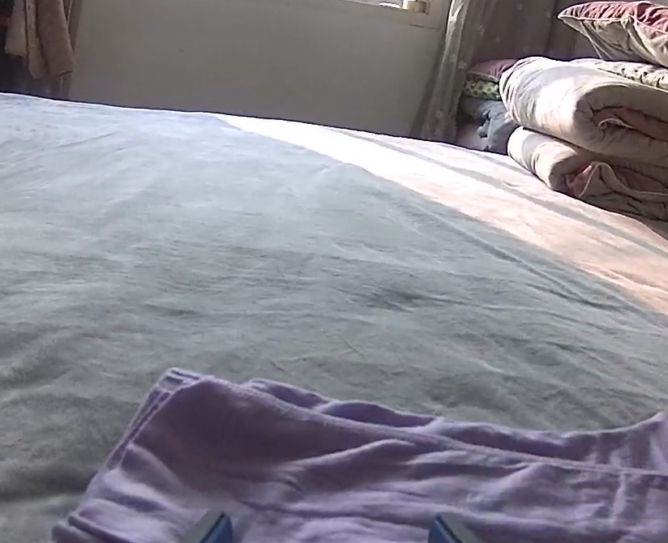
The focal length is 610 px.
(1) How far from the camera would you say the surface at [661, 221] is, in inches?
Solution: About 43.6in.
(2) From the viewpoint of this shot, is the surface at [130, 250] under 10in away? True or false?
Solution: False.
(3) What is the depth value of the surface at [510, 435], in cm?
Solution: About 23.9cm.
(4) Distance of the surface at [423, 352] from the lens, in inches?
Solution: About 13.0in.
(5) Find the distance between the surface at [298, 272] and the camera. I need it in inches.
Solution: About 16.8in.
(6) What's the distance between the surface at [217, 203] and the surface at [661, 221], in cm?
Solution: About 93.4cm.
